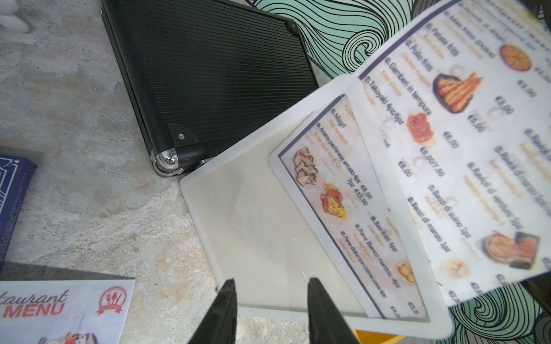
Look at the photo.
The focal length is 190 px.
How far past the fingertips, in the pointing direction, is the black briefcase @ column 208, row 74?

Approximately 20.1 cm.

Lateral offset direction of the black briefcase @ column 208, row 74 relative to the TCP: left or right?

Left.

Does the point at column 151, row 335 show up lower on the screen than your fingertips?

Yes.

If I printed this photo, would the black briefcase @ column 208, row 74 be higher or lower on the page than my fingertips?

Higher.

